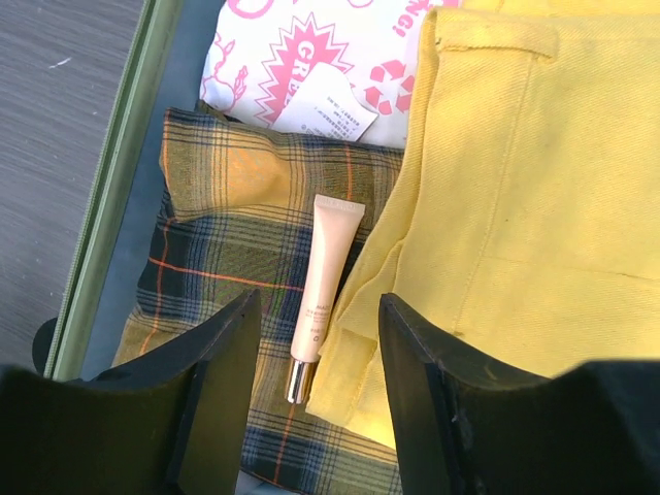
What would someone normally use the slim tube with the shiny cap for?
It looks like a cosmetic tube, normally used to hold and squeeze out makeup or cream.

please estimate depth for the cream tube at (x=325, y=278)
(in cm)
About 23.6 centimeters.

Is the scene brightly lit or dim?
Brightly and evenly lit

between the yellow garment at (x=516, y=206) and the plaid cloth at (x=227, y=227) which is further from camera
The plaid cloth.

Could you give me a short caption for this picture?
A small cosmetic tube lies on folded fabric inside an open case, with two black gripper fingers reaching in.

